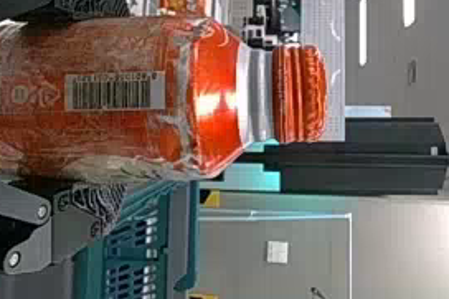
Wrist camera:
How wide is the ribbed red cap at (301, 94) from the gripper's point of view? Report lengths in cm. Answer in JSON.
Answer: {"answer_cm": 2.1}
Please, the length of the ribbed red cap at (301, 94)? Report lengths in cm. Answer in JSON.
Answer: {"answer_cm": 3.8}
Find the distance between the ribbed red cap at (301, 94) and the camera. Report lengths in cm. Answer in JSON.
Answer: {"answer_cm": 13.7}
